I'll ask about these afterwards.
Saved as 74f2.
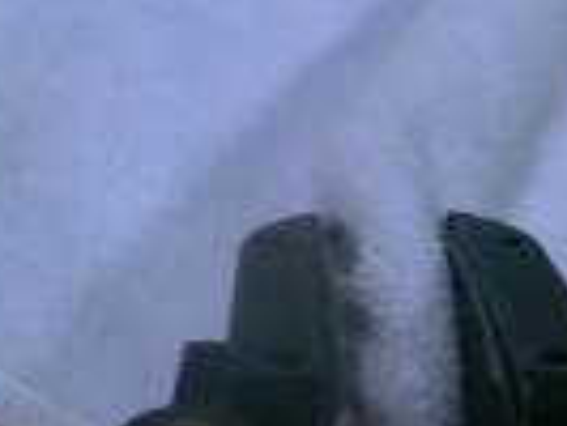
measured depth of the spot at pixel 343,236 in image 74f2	115 mm
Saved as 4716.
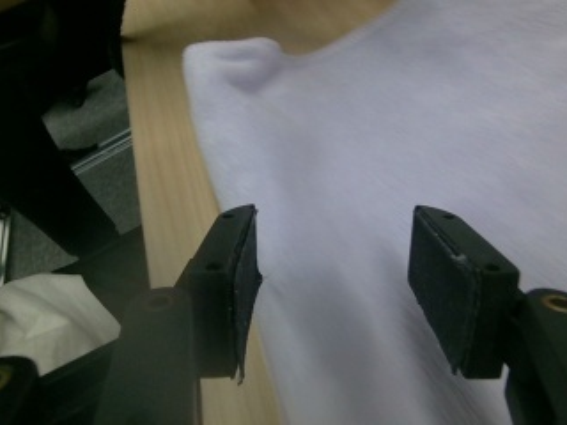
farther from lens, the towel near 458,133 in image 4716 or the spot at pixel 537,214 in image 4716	The towel near 458,133 in image 4716
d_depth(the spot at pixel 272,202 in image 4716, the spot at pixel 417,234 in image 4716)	83 mm
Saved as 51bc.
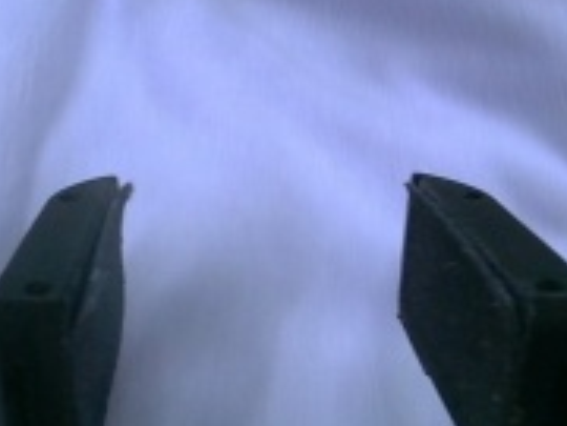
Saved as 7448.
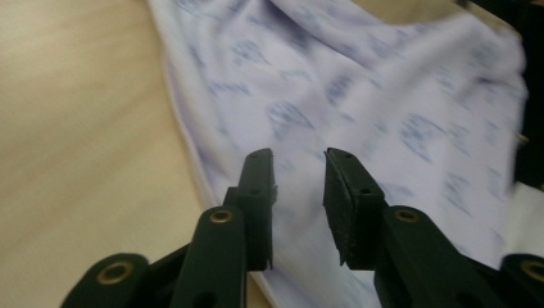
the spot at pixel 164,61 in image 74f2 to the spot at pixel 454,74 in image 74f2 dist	62 mm
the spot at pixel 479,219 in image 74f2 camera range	111 mm
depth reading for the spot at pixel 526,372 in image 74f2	76 mm
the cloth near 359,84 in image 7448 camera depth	196 mm
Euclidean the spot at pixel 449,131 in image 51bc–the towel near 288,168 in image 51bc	55 mm
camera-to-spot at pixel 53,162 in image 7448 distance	129 mm
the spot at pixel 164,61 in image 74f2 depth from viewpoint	189 mm
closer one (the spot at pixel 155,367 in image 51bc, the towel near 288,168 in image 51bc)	The spot at pixel 155,367 in image 51bc
